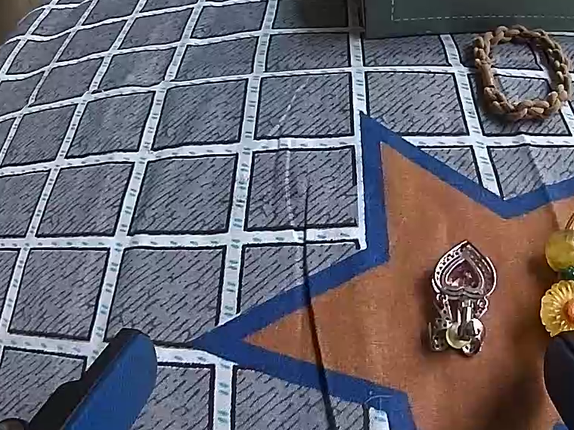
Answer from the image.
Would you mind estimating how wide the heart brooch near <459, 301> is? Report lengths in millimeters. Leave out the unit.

16

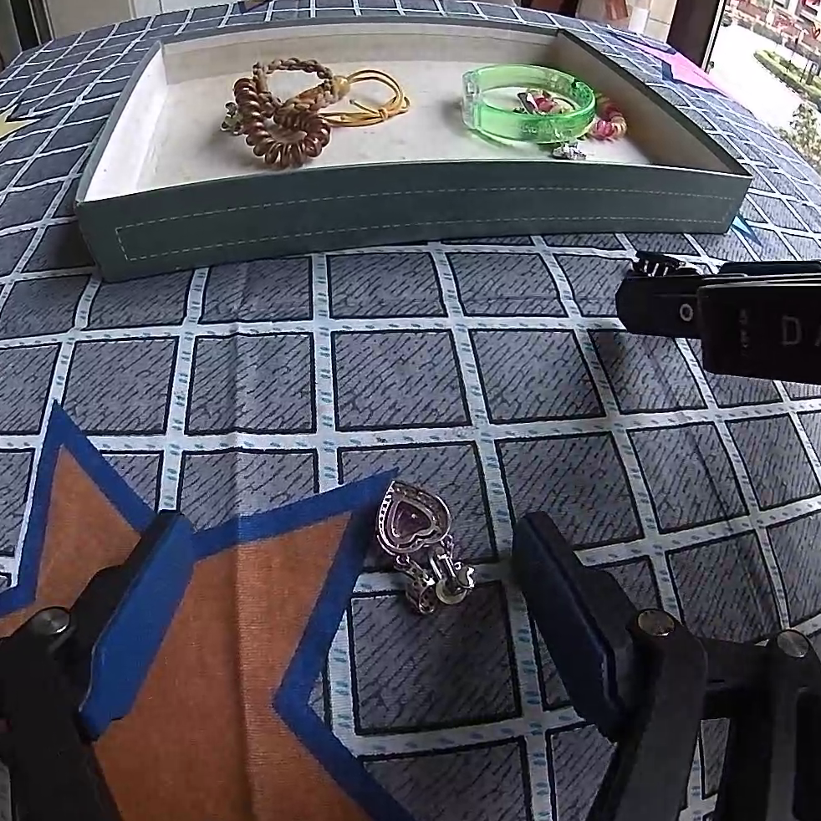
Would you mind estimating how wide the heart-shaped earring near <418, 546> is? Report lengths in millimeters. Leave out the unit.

15

